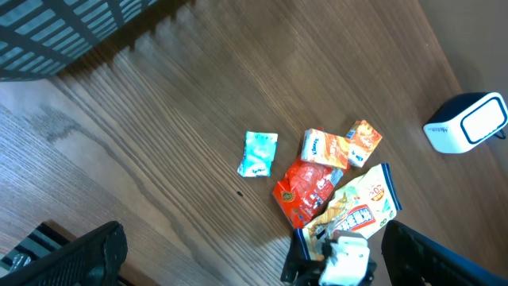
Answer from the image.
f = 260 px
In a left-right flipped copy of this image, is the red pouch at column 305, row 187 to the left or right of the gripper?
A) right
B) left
B)
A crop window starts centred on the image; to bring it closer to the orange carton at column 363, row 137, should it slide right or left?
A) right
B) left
A)
